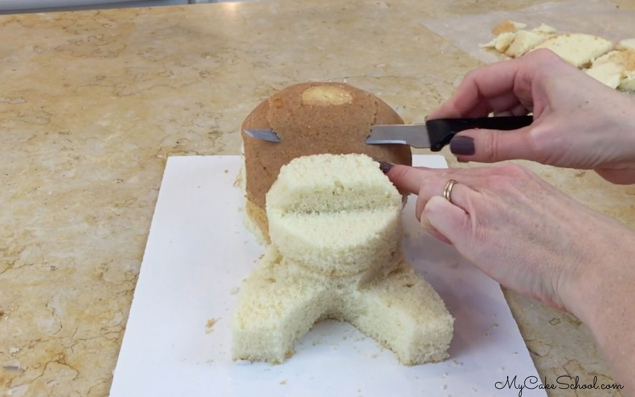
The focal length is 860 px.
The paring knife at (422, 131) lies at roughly 631 mm from the camera.
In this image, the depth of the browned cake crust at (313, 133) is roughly 622 mm.
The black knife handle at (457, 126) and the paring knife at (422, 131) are 26 mm apart.
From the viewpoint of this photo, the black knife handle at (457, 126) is 629 mm away.
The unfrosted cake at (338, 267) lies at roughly 570 mm from the camera.
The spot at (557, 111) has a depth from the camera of 600 mm.
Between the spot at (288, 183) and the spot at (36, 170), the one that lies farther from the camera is the spot at (36, 170).
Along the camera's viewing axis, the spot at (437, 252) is 653 mm out.
